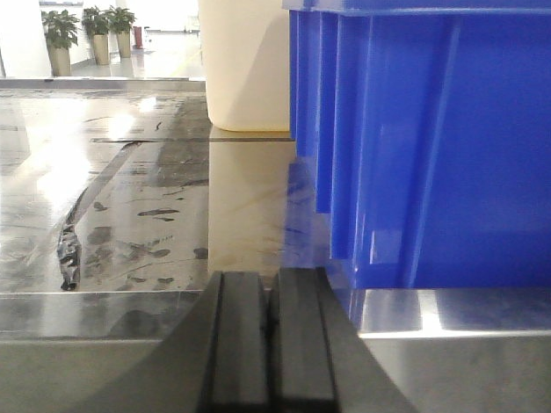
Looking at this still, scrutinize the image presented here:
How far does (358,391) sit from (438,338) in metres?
0.153

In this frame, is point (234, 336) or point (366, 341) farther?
point (366, 341)

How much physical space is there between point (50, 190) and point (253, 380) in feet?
1.255

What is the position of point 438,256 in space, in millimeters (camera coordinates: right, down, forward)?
(88, 27, 239)

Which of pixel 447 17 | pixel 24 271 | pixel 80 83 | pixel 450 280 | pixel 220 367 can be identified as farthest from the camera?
pixel 80 83

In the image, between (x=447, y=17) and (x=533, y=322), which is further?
(x=533, y=322)

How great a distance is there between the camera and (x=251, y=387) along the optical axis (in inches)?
3.01

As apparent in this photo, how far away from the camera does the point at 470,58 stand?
19.6cm

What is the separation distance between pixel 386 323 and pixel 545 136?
0.396 ft

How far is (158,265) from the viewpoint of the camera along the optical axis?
28.3 centimetres

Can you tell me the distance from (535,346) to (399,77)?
142mm

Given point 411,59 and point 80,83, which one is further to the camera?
point 80,83

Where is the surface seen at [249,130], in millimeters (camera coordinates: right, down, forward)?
(-36, -103, 583)

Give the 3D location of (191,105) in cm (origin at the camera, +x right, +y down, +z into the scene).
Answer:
(-14.6, -17.6, 74.3)

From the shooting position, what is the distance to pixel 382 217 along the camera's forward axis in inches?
9.15

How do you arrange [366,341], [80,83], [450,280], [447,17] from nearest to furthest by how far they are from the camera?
[447,17]
[366,341]
[450,280]
[80,83]

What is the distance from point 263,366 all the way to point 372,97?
158mm

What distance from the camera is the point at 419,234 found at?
9.08 inches

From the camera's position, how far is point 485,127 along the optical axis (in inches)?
8.35

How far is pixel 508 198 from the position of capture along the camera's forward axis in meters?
0.229

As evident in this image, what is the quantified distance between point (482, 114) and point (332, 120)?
0.095 meters

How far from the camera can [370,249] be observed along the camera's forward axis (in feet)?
0.788

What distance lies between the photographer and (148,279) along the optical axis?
269 millimetres
